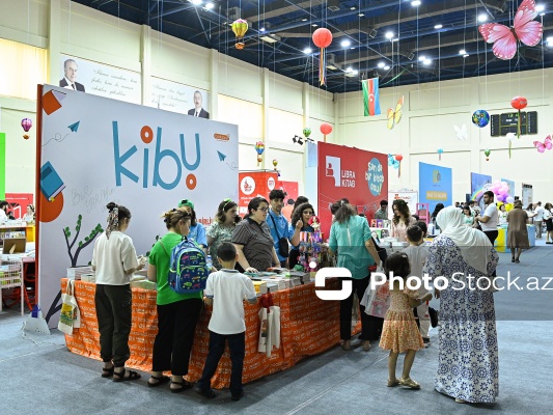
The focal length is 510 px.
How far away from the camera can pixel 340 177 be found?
799 cm

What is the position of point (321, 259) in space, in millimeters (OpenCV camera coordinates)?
(395, 464, 4538)

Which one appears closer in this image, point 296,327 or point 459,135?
point 296,327

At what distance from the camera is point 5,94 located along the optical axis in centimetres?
1210

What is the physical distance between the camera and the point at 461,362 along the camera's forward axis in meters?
3.28

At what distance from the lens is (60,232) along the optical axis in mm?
5153

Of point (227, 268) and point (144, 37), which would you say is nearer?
point (227, 268)

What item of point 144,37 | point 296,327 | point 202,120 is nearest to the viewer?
point 296,327

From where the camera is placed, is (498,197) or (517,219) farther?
(498,197)

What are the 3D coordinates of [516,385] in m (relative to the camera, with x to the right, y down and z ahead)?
(1.69, 1.26, 3.65)

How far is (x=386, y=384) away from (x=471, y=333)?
0.78 m

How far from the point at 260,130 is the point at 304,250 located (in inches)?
635

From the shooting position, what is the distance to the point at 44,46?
12.6 m

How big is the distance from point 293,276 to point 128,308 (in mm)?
1331

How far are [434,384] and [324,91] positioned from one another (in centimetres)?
2206

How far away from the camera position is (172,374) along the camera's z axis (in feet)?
11.5

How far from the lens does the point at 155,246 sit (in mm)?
3503

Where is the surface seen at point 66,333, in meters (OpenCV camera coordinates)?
(-1.80, 1.08, 4.35)

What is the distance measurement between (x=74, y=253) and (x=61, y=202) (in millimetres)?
545

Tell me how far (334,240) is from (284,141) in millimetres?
17230

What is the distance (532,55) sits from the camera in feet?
64.6

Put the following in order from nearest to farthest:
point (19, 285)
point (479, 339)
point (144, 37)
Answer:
point (479, 339), point (19, 285), point (144, 37)

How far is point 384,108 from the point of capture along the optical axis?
2417cm
